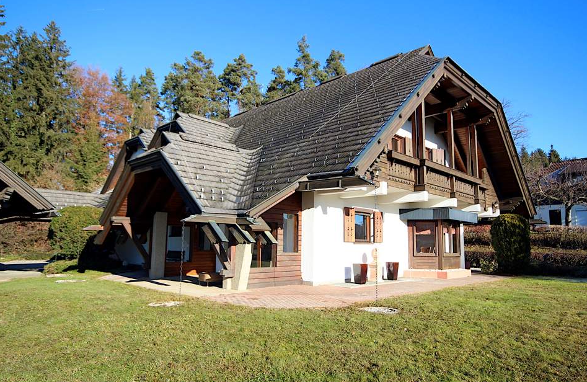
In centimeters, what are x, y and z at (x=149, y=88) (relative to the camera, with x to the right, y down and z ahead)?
(-1617, -1154, 4561)

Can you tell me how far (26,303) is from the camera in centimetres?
785

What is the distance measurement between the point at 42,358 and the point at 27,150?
99.1ft

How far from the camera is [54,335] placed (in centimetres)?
545

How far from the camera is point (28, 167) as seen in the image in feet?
95.8

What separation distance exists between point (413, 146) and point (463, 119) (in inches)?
130

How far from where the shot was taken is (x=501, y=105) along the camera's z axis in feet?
55.3

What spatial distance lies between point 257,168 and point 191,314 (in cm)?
659

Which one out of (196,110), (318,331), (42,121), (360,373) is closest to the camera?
(360,373)

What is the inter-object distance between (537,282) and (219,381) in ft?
42.1

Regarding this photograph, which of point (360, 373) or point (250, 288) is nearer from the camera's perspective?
point (360, 373)

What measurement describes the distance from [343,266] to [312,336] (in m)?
7.15

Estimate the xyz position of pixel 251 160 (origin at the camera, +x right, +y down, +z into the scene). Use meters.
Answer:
(-1.41, -1.04, 13.70)

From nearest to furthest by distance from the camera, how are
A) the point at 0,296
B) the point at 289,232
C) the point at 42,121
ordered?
the point at 0,296
the point at 289,232
the point at 42,121

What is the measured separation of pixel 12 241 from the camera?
22.7 meters

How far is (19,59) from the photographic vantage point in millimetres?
33315

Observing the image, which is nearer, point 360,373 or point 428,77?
point 360,373

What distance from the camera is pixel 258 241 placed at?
11.0 meters

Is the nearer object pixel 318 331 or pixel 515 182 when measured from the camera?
pixel 318 331

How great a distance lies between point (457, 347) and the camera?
4.89m

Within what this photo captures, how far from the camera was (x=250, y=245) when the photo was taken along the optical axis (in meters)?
10.2

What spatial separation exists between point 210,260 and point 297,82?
1140 inches

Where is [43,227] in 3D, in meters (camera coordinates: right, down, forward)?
(-14.17, 2.09, 22.98)
